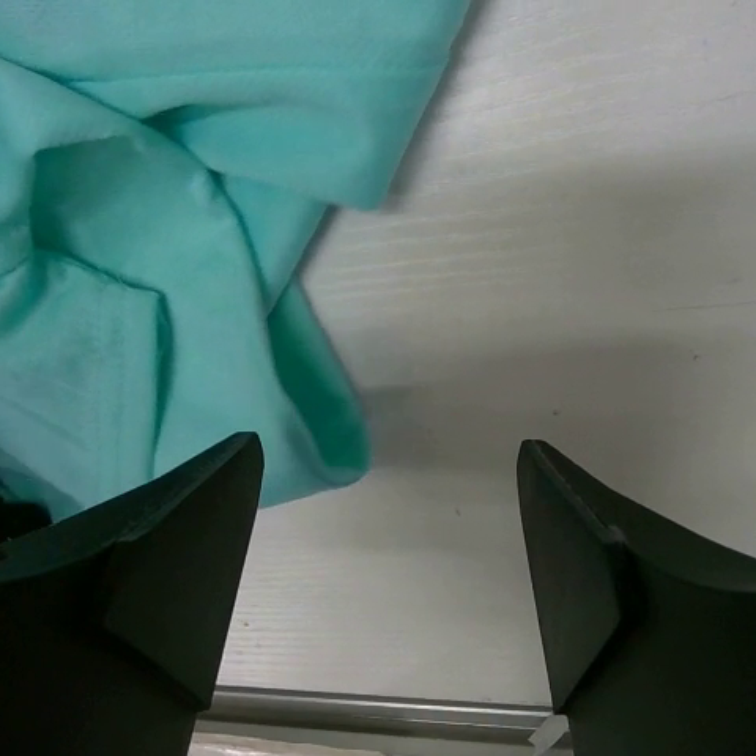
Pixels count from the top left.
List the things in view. Teal fabric, pale surface, two dark gripper fingers, metallic strip
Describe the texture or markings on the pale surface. It has a faint streaky, wood-like grain with a few small dark specks.
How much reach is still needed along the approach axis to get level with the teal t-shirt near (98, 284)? 5.7 centimetres
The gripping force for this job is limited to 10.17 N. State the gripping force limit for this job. The gripping force limit is 10.17 N.
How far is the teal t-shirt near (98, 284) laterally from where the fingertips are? 8.8 centimetres to the left
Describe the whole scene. A crumpled teal piece of fabric lies on a pale surface, filling the upper left of the view. Two dark gripper fingers reach in from the lower left and lower right corners, and a metallic strip runs along the bottom.
